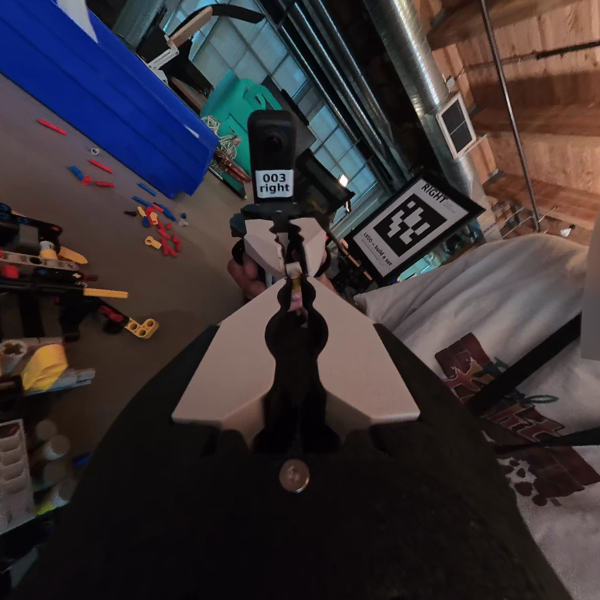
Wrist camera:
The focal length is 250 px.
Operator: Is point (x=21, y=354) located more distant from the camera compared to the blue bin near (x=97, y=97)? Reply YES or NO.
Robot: NO
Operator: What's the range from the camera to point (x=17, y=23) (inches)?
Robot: That's 10.6 inches.
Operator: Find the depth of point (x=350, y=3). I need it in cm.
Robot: Close to 383.4 centimeters.
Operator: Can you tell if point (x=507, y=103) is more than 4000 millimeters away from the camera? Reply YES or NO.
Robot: NO
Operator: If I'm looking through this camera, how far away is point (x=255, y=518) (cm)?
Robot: Maybe 4.4 centimeters.
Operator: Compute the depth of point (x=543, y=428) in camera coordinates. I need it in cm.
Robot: Depth: 21.7 centimeters.
